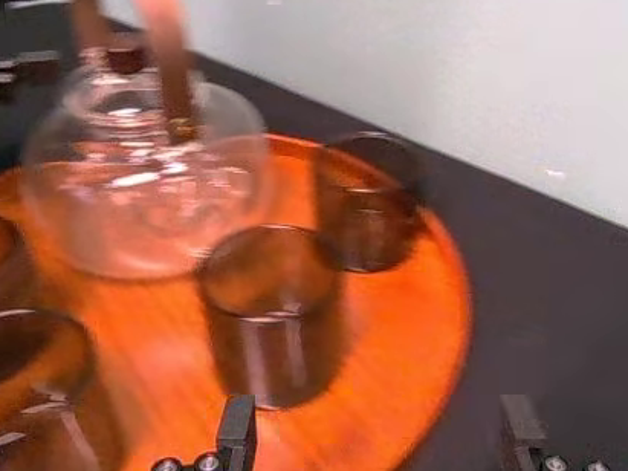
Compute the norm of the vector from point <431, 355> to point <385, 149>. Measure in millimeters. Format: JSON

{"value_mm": 132}

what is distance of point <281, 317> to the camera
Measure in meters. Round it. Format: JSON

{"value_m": 0.25}

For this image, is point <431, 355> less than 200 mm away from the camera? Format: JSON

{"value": false}

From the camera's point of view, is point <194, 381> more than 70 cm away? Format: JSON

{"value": false}

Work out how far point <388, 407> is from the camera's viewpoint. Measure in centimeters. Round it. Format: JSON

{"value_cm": 28}

